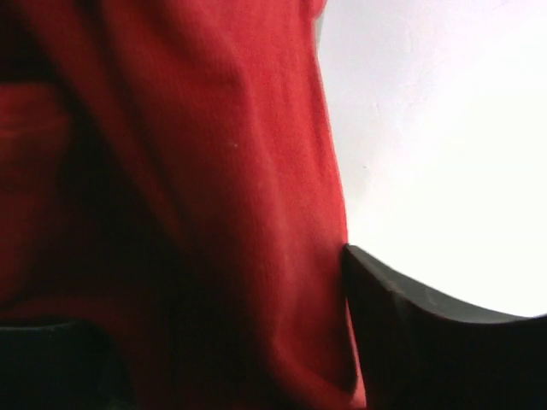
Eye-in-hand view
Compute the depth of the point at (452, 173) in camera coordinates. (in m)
0.65 meters
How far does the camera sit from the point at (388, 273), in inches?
4 inches
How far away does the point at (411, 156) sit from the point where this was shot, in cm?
66 centimeters
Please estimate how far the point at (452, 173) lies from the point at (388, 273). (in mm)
639 millimeters
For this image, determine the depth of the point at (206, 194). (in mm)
80 millimeters
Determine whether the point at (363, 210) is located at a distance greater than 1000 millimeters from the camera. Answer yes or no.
No
